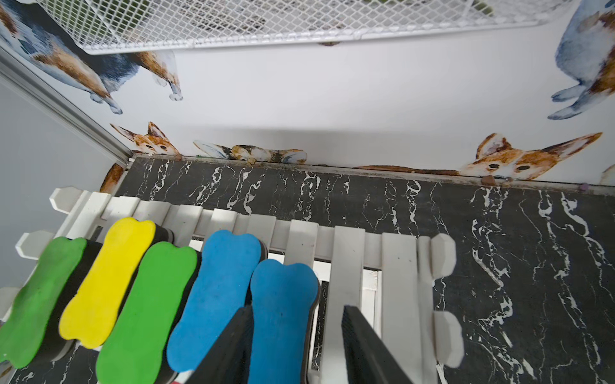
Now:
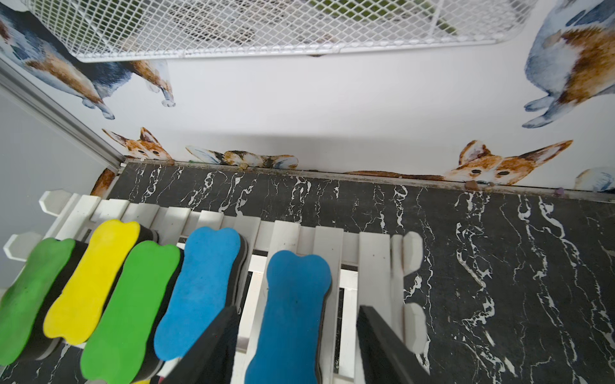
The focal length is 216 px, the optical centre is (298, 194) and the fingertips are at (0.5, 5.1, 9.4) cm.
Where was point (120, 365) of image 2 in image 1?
[135, 371]
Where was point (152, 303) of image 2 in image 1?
[169, 308]
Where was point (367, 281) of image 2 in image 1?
[392, 285]
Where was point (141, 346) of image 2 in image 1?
[157, 353]
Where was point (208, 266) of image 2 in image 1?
[226, 274]
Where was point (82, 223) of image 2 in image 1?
[93, 221]
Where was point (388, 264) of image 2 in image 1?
[414, 267]
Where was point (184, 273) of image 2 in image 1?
[201, 279]
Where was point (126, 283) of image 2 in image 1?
[141, 286]
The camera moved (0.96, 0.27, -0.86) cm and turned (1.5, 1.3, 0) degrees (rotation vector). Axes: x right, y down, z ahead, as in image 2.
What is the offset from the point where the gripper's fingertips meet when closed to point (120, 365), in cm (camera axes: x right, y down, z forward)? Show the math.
Same point in image 1: (135, 371)
Lens distortion: small
Corrected for the turn = (135, 371) rotated by (-1.5, -1.3, 0) degrees = (123, 384)
Parallax in y = 384 − 365 = 19 px
Pixels from centre = 384 − 194 = 190 px
Depth = (focal length × move down − pixels from centre × move ahead) / parallax = (216 × 0.27 − 190 × (-0.86)) / 19 = (58.32 − (-163.4)) / 19 = 221.72 / 19 = 11.7 cm
Right of the camera ≈ -9.7 cm
Down from the camera ≈ 8.7 cm
Offset = (right, down, depth) − fingertips = (-9.7, 8.7, 11.7) − (0.5, 5.1, 9.4) = (-10.2, 3.6, 2.3) cm
Is that point where the fingertips would close? no
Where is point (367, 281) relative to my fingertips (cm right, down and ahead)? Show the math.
Same point in image 1: (392, 285)
Lens distortion: small
Corrected for the turn = (392, 285) rotated by (-1.5, -1.3, 0) degrees = (387, 291)
Parallax in x = 387 − 367 = 20 px
Pixels from centre = 387 − 298 = 89 px
Depth = (focal length × move right − pixels from centre × move ahead) / parallax = (216 × 0.96 − 89 × (-0.86)) / 20 = (207.36 − (-76.54)) / 20 = 283.9 / 20 = 14.2 cm
Right of the camera ≈ 4.6 cm
Down from the camera ≈ 5.4 cm
Offset = (right, down, depth) − fingertips = (4.6, 5.4, 14.2) − (0.5, 5.1, 9.4) = (4.1, 0.3, 4.8) cm
Is that point where the fingertips would close? no
